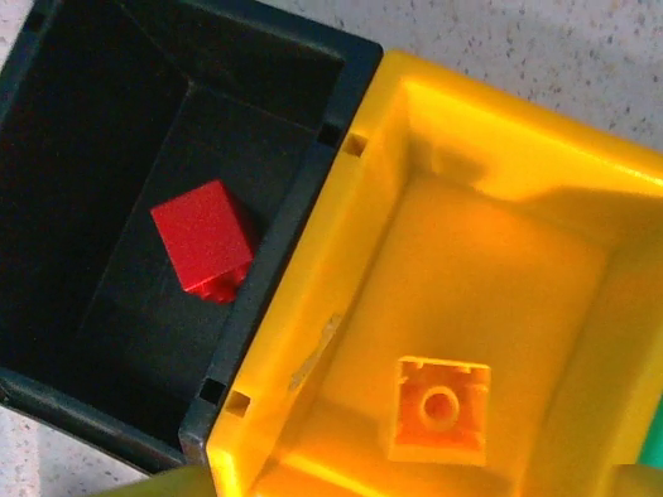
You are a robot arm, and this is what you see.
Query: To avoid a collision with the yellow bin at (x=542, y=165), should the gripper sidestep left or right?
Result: left
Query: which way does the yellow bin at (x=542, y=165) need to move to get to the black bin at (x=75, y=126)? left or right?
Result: left
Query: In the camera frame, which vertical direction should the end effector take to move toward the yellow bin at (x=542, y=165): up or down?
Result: up
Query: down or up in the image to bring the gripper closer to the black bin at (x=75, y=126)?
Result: up
